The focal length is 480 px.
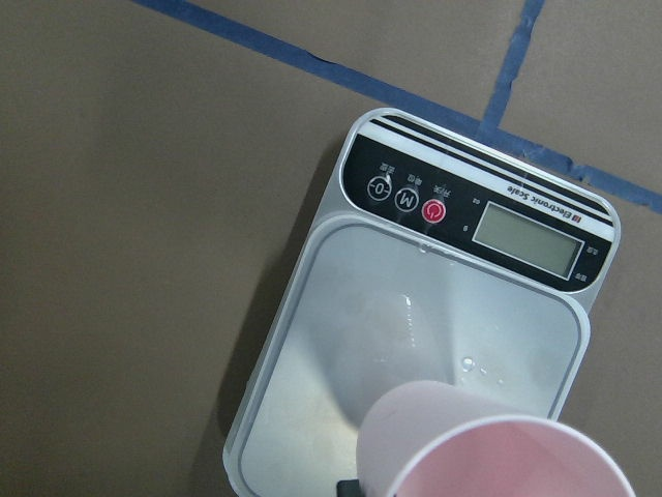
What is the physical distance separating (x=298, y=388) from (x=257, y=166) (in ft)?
0.373

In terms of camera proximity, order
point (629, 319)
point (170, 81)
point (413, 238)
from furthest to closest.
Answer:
point (629, 319) > point (170, 81) > point (413, 238)

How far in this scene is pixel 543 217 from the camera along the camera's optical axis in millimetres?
242

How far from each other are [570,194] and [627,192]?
4.7 centimetres

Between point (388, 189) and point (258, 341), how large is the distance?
0.106 meters

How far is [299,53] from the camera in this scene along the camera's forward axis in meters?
0.246

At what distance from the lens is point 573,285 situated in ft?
0.812

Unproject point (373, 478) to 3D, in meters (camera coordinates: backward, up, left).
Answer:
(-0.168, -0.080, -0.015)

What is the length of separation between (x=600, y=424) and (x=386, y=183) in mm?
187

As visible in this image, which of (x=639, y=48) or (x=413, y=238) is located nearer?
(x=413, y=238)

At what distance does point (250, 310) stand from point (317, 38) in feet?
0.474

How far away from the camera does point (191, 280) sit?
0.253 meters

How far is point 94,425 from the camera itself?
258 mm

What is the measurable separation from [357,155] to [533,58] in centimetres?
11.1

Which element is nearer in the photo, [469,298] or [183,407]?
[469,298]

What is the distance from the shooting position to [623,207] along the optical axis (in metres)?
0.264

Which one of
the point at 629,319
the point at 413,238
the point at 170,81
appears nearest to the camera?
the point at 413,238

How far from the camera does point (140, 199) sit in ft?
0.814

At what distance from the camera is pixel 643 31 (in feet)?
0.839

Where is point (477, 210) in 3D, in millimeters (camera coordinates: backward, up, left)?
(-239, 20, -73)

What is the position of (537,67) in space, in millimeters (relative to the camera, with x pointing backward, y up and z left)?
(-254, 97, -109)

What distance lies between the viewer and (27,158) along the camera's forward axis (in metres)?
0.243

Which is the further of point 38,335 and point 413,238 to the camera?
point 38,335
